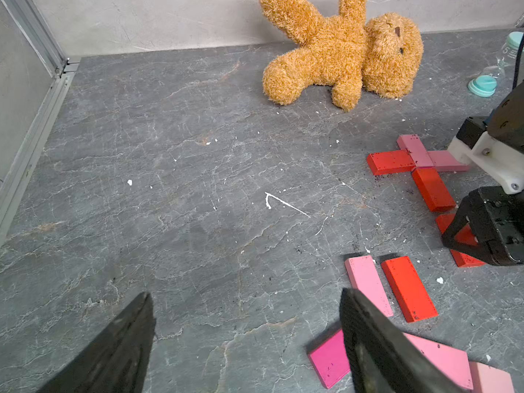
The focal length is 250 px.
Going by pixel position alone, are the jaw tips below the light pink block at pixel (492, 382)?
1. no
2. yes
1.
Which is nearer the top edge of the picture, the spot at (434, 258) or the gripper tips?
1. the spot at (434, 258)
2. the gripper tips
1.
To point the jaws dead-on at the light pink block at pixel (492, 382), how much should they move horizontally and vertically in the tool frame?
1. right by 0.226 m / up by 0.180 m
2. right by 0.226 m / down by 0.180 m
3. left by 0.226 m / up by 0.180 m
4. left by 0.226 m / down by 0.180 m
2.
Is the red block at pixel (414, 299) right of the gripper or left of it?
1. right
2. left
1.
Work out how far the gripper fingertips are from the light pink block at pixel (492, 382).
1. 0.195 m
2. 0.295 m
2.
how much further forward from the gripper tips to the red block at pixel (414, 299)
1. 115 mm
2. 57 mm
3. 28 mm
1.
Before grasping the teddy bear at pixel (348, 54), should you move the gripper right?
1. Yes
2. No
1.
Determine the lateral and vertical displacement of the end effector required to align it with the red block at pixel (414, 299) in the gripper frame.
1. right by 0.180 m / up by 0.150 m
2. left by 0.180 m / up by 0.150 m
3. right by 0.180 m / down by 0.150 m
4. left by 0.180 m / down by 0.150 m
3.
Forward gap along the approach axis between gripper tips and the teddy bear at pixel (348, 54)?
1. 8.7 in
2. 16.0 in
2.
